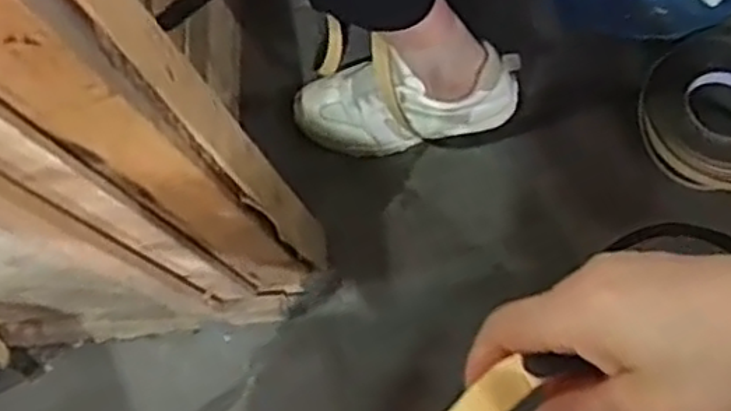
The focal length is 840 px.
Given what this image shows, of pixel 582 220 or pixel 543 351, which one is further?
pixel 582 220

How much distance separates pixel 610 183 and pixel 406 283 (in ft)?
0.746

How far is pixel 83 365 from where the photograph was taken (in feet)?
2.807

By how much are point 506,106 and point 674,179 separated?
18.1 centimetres

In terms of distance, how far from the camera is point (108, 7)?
0.396m

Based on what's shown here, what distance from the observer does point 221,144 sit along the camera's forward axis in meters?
0.536

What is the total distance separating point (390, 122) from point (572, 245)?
0.703ft

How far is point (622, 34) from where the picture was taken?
0.839 m

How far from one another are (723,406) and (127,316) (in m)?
0.664

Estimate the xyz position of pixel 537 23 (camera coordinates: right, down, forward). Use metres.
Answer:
(0.179, -0.190, 0.857)

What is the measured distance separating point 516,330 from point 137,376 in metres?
0.611

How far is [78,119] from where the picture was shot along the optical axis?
0.457 meters

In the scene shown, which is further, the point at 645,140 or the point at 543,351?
the point at 645,140

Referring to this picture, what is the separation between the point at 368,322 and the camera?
790 mm

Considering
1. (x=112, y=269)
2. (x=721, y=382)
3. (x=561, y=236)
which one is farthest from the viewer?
(x=561, y=236)

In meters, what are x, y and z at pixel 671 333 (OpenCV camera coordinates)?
(0.102, 0.043, 0.270)

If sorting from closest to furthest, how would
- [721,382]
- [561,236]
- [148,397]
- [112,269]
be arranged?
[721,382]
[112,269]
[561,236]
[148,397]

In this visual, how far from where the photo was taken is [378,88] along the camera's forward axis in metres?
0.822

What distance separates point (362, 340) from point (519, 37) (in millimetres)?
349

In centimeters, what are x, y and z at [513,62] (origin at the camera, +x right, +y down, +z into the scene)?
(14.2, -13.8, 79.5)

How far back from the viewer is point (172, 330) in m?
0.852

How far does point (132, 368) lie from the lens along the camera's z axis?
2.785ft

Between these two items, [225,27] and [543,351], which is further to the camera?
[225,27]
